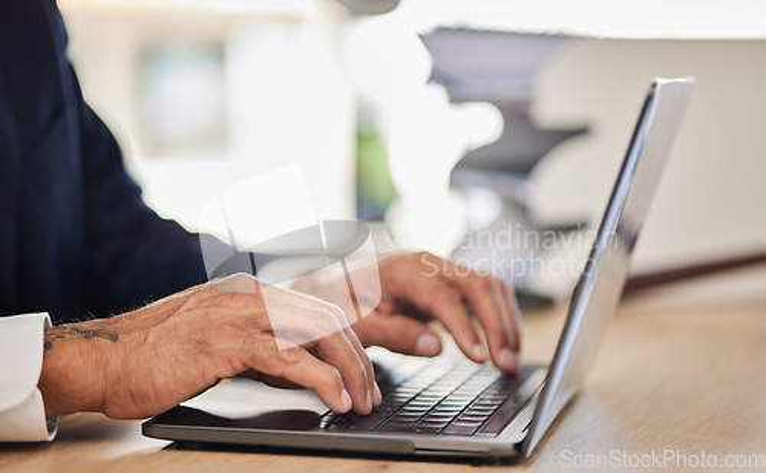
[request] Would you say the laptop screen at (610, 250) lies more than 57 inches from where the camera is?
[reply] no
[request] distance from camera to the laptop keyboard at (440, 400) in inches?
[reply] 32.6
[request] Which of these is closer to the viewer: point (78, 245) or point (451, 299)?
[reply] point (451, 299)
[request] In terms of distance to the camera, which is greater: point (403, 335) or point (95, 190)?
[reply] point (95, 190)
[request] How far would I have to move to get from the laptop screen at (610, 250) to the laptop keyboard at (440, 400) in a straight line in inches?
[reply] 5.5
